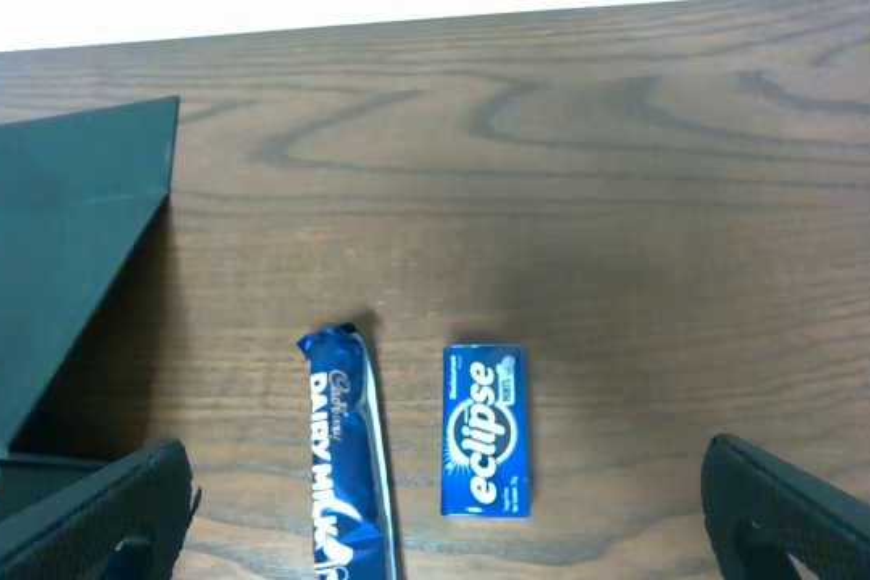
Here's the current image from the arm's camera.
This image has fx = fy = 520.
Prompt: Figure out whether the lid lies left or right of the hand.
Response: Left

Prompt: If the hand keeps moving straight where it points, how far until the fingertips are level with the lid?
Response: 26 centimetres

